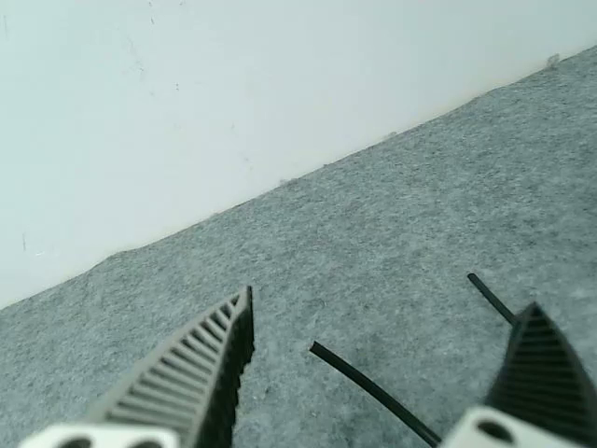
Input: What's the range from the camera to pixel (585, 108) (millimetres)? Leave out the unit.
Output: 365
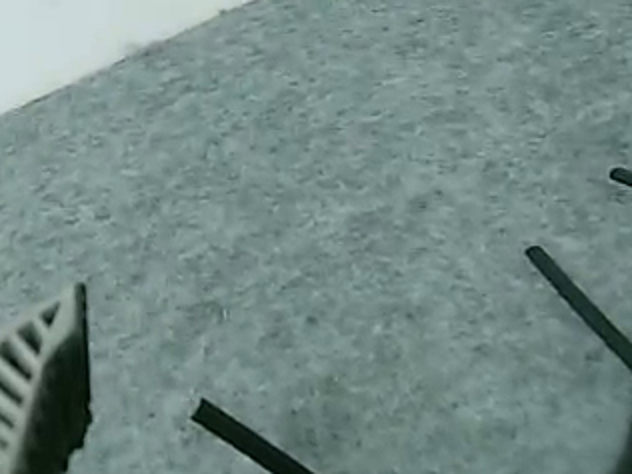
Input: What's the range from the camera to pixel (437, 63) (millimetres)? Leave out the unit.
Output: 359
